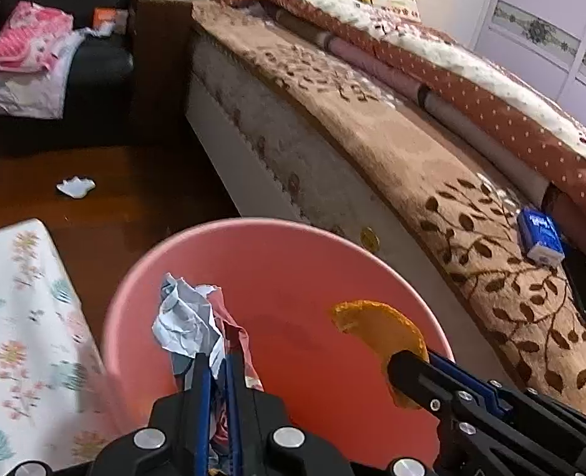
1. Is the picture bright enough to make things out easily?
Yes, the scene is lit well enough to see things clearly, though the floor at the back is darker.
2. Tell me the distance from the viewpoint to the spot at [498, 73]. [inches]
23.9 in
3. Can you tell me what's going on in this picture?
Black gripper fingers are over a round pink container, with a crumpled wrapper and a curved orange piece near them, beside furniture covered in brown spotted fabric.
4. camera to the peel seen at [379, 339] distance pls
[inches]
7.2 in
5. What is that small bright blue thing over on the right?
It looks like a small blue box or packet resting on the spotted fabric.
